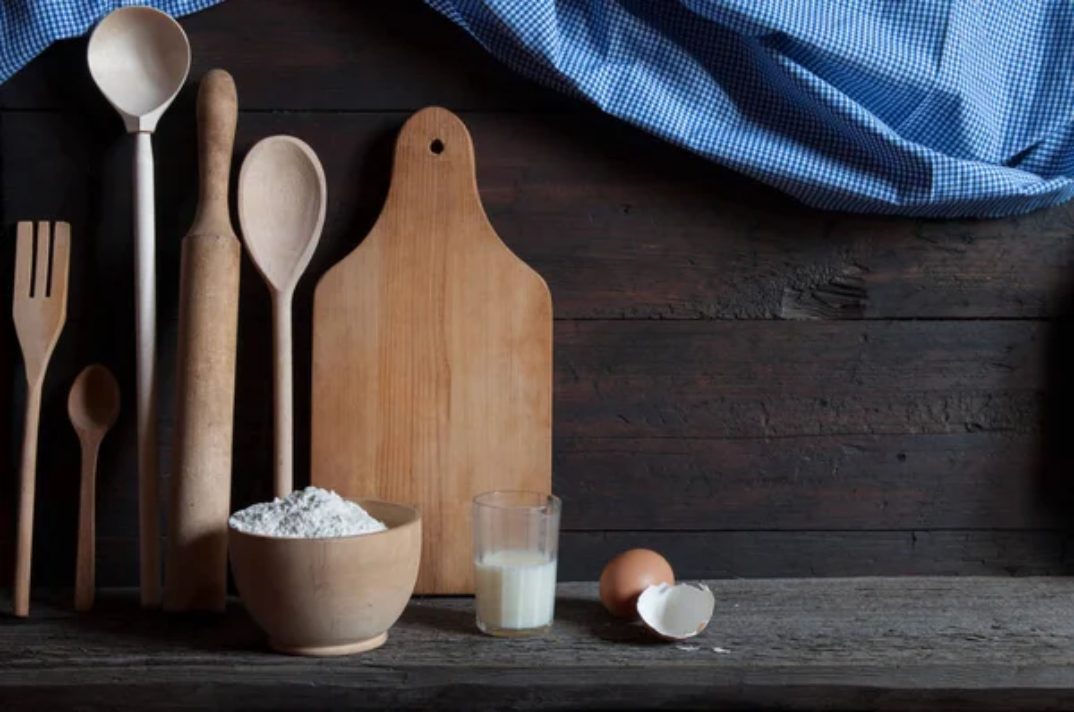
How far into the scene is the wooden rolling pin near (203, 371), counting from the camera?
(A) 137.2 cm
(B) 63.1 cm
A

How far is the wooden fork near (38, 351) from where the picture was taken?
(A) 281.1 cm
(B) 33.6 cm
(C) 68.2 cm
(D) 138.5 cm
D

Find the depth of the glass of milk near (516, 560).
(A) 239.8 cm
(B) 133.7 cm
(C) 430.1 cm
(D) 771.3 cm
B

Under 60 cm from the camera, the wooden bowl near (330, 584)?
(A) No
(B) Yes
A

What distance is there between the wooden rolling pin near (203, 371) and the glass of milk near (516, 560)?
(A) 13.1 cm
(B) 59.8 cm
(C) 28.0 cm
C

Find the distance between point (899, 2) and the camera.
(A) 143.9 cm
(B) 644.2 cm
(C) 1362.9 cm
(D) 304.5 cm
A

